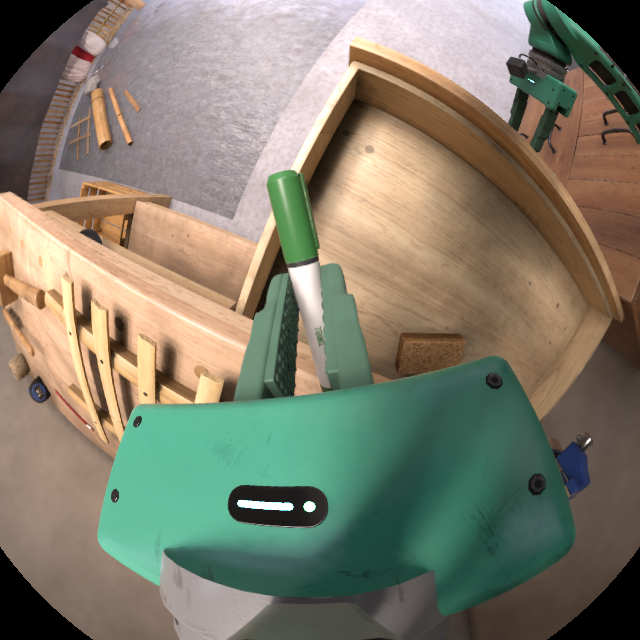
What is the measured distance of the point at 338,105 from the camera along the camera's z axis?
179 mm

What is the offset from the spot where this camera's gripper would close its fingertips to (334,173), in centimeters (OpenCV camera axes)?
(2.5, -16.2, 12.4)

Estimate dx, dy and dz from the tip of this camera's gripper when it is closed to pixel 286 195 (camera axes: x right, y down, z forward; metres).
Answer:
(-0.010, -0.030, -0.042)

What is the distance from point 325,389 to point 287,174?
126mm

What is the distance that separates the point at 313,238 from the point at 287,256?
16 millimetres

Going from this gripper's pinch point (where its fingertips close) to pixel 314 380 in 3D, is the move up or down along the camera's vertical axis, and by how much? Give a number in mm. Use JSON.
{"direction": "down", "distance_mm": 84}

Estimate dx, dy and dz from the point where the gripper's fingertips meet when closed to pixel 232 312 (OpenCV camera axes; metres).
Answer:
(-0.084, 0.022, 0.090)

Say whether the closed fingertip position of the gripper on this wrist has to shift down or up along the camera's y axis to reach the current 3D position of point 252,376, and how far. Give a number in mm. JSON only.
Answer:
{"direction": "down", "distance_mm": 48}

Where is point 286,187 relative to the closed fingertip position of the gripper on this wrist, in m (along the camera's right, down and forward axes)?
(-0.010, -0.033, -0.044)

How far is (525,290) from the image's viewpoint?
12.00 inches

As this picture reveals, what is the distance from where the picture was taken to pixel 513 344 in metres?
0.35

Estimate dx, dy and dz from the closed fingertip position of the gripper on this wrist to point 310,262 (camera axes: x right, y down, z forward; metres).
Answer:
(0.002, 0.001, -0.028)

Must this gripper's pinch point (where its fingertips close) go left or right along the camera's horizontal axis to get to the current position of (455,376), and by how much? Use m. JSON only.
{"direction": "right", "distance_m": 0.035}

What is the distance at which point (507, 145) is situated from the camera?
15.1 cm

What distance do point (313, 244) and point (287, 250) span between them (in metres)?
0.01

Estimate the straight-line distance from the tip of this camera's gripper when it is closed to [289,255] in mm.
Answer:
30

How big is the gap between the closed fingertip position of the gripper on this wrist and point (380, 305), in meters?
0.22

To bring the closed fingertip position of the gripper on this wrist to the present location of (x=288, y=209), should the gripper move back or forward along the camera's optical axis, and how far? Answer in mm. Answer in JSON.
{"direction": "back", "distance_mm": 40}

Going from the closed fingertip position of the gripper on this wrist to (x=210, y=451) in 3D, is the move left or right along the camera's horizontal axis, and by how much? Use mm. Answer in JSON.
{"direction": "left", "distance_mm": 18}

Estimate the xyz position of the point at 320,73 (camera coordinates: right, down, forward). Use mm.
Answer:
(2, -1041, 608)
